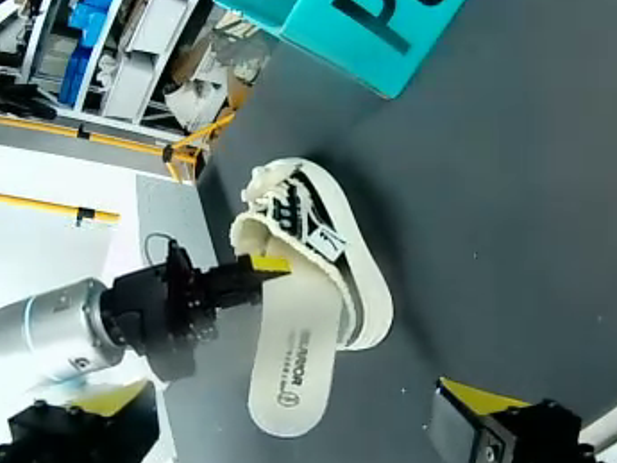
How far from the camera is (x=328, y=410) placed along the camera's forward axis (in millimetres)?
382

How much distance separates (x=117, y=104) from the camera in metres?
2.171

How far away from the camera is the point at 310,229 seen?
14.18 inches

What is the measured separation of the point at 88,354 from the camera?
0.304 m

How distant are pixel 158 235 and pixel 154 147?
2063 millimetres

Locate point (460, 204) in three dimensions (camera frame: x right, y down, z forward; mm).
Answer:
(132, -25, 309)

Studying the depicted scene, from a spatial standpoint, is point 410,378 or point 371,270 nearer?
point 410,378

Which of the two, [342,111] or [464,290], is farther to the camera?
[342,111]

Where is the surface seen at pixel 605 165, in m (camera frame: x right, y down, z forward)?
(0.220, -0.053, 0.212)

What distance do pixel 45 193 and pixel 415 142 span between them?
7.224ft

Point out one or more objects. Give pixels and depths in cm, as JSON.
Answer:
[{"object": "shoe", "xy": [321, 251], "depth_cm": 34.4}]

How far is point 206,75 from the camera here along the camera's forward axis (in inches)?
92.22

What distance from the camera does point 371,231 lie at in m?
0.385

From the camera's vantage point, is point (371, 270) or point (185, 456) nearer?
point (371, 270)

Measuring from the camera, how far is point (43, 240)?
1713 millimetres

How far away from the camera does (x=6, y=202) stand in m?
1.194

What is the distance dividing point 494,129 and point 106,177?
233.0 cm

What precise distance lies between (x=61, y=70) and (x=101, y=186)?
1.014 meters
